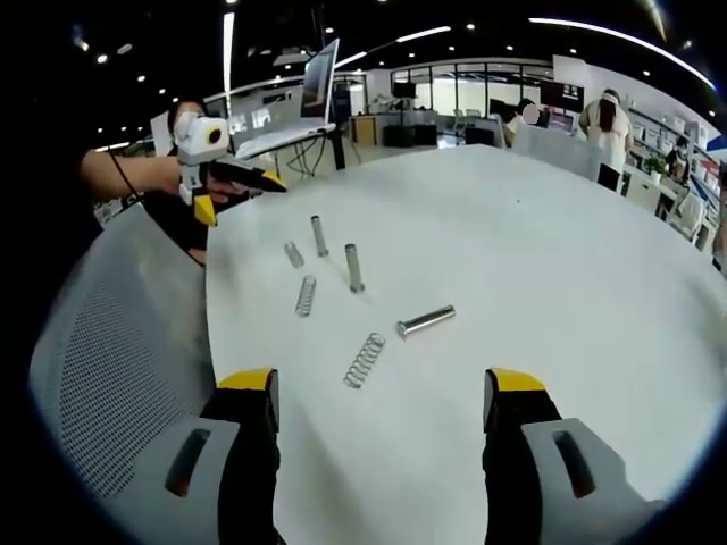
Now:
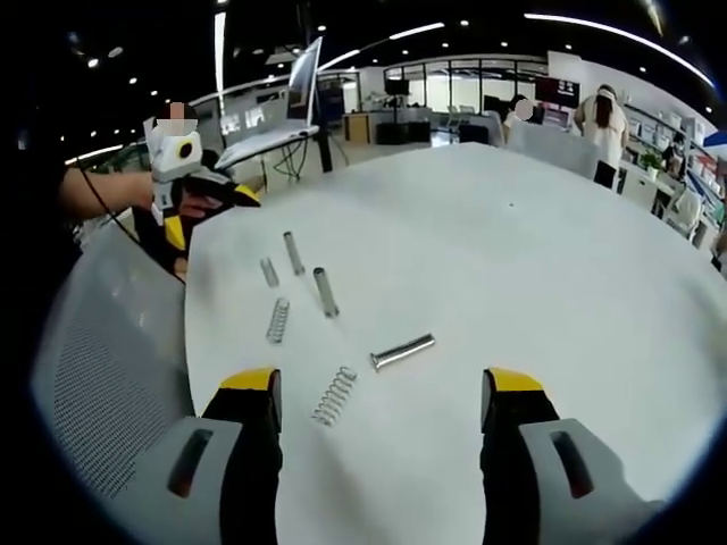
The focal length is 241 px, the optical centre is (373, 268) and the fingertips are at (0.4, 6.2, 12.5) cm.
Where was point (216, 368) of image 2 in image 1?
[239, 346]
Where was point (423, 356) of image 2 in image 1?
[445, 326]
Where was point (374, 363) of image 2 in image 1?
[401, 330]
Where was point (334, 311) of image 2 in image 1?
[360, 287]
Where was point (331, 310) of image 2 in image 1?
[356, 286]
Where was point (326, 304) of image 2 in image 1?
[353, 280]
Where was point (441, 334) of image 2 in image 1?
[460, 307]
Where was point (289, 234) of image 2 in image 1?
[316, 218]
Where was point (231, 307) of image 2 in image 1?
[256, 286]
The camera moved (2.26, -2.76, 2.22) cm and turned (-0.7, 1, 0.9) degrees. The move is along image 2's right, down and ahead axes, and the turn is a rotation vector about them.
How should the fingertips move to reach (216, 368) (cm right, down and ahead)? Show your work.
Match in image 1: (239, 346)
Lens distortion: too large to triangulate
Estimated depth ≈ 20.1 cm
Right of the camera ≈ -16.9 cm
Down from the camera ≈ 10.8 cm
From the fingertips = (right, down, depth) − fingertips = (-16.9, 10.8, 20.1) − (0.4, 6.2, 12.5) = (-17.3, 4.6, 7.6) cm
If I closed now, would that point be between the fingertips? no
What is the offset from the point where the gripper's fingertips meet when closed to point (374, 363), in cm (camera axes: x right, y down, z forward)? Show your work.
Match in image 1: (401, 330)
Lens distortion: too large to triangulate
Estimated depth ≈ 20.3 cm
Right of the camera ≈ 0.1 cm
Down from the camera ≈ 8.6 cm
From the fingertips = (right, down, depth) − fingertips = (0.1, 8.6, 20.3) − (0.4, 6.2, 12.5) = (-0.3, 2.4, 7.8) cm
If I closed now, would that point be between the fingertips? no
